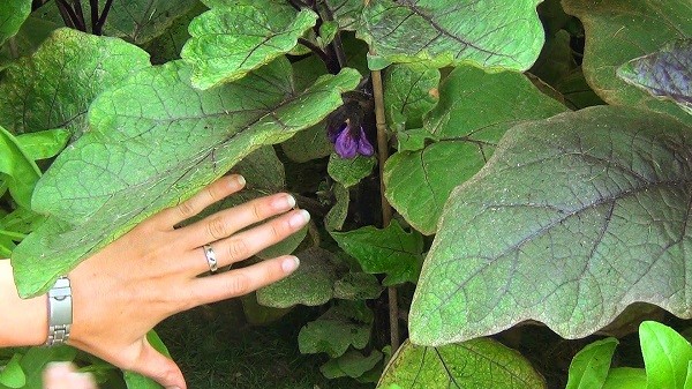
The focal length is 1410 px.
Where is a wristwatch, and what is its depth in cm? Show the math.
Location: (59, 312)
Edge pixels: (57, 344), (62, 277)
Apparent size = √((62 - 57)² + (344 - 277)²) = 67 px
Actual size ≈ 4.6 cm
Distance from the camera = focal length × actual size / apparent size = 1410 × 4.6 / 67 = 96.8 cm
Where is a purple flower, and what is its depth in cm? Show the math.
Location: (351, 141)
Edge pixels: (329, 132), (374, 151)
Apparent size = √((374 - 329)² + (151 - 132)²) = 49 px
Actual size ≈ 3.5 cm
Distance from the camera = focal length × actual size / apparent size = 1410 × 3.5 / 49 = 100.7 cm
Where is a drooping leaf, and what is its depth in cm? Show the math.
Location: (158, 154)
Edge pixels: (13, 257), (352, 70)
Apparent size = √((352 - 13)² + (257 - 70)²) = 387 px
Actual size ≈ 25.3 cm
Distance from the camera = focal length × actual size / apparent size = 1410 × 25.3 / 387 = 92.2 cm
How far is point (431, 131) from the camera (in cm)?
102.6
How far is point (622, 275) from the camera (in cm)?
88.8
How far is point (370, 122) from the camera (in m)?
1.034
